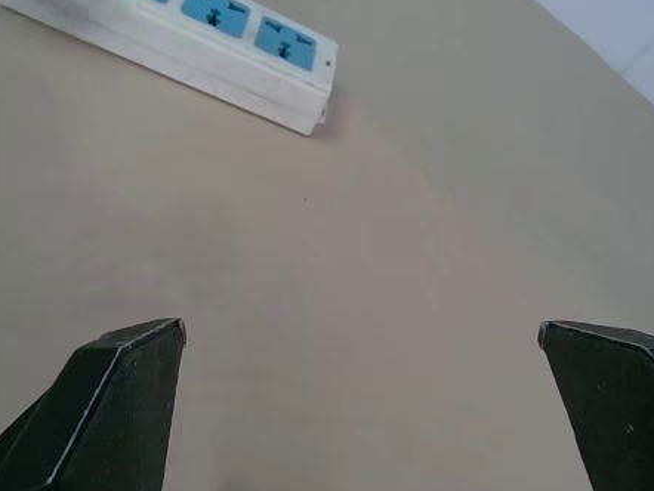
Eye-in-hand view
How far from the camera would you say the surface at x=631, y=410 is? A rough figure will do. about 8 cm
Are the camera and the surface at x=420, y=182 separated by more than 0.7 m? no
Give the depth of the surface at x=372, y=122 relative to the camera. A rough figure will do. about 39 cm
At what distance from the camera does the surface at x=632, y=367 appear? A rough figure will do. about 8 cm
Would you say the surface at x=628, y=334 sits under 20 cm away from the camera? yes
